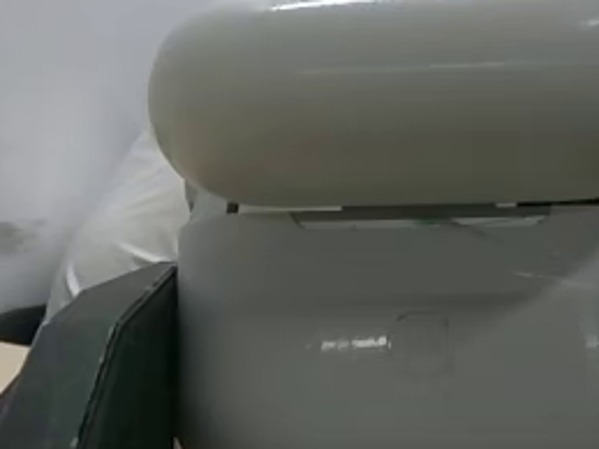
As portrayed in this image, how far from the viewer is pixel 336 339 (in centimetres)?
8.8

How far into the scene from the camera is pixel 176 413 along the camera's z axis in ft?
0.31

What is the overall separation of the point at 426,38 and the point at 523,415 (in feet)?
0.12

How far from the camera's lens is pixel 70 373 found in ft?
0.25

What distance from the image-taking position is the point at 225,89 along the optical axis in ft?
0.27

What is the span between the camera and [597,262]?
0.09m

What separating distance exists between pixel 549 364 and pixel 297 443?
0.03 metres

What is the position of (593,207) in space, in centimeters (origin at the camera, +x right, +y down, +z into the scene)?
(2.8, -0.2, 8.7)

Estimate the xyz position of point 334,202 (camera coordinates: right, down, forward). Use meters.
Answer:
(0.003, -0.002, 0.089)

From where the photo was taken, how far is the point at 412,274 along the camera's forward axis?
0.289ft

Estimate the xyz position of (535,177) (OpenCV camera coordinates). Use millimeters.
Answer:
(22, -4, 83)

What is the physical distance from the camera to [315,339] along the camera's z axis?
8.8 cm

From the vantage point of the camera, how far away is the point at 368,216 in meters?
0.09

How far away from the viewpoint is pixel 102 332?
0.268ft

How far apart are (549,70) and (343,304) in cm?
2.9

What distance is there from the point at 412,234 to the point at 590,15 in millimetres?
26
